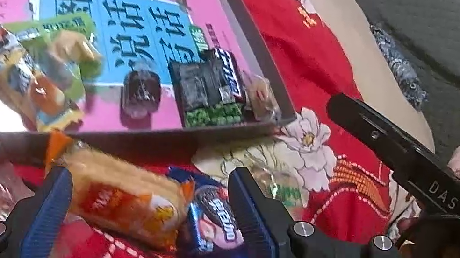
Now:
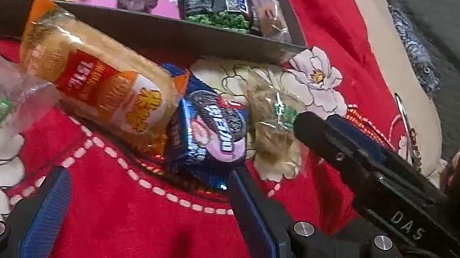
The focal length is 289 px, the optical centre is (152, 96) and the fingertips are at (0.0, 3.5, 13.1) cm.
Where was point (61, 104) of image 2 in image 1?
[85, 220]
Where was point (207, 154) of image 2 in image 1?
[215, 246]
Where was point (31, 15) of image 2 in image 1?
[49, 150]
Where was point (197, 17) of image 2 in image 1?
[195, 113]
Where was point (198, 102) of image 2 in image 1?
[203, 200]
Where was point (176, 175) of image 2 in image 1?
out of view
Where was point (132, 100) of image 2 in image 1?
[149, 215]
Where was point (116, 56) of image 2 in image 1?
[131, 180]
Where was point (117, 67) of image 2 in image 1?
[134, 192]
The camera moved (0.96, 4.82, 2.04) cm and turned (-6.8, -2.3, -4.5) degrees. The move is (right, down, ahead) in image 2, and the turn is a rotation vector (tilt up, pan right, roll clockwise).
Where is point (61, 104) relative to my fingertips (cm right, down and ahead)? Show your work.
In image 1: (85, 220)
Lens distortion: too large to triangulate
Depth by eye ≈ 15.0 cm
Right of the camera ≈ -4.9 cm
Down from the camera ≈ 0.4 cm
Offset = (right, down, depth) - fingertips = (-4.9, 0.4, 15.0) - (0.0, 3.5, 13.1) = (-4.9, -3.1, 1.9) cm
Would the fingertips close on that exact spot? no
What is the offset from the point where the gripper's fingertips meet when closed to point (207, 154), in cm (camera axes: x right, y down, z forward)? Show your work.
In image 1: (215, 246)
Lens distortion: too large to triangulate
Depth by eye ≈ 15.5 cm
Right of the camera = (x - centre x) · depth / focal length = (207 - 152) · 15.5 / 289 = 2.9 cm
Down from the camera = (y - centre y) · depth / focal length = (154 - 96) · 15.5 / 289 = 3.1 cm
Offset = (right, down, depth) - fingertips = (2.9, 3.1, 15.5) - (0.0, 3.5, 13.1) = (2.9, -0.4, 2.4) cm
Would the fingertips close on that exact spot? no
